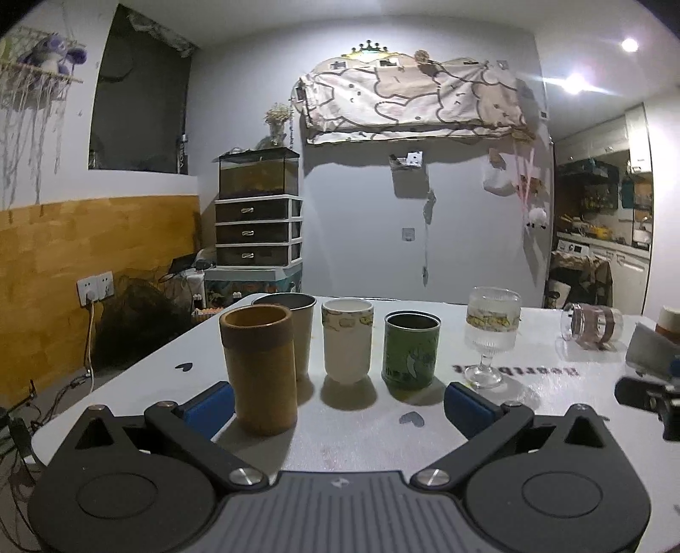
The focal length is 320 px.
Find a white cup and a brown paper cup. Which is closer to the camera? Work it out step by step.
White cup: at (345, 319), depth ≈ 36.4 cm
Brown paper cup: at (256, 333), depth ≈ 26.7 cm
Comparison: 26.7 < 36.4
Answer: brown paper cup
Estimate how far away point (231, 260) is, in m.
1.222
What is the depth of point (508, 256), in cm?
120.8
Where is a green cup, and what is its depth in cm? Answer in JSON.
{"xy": [412, 333], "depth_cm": 36.4}
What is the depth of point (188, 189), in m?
1.327
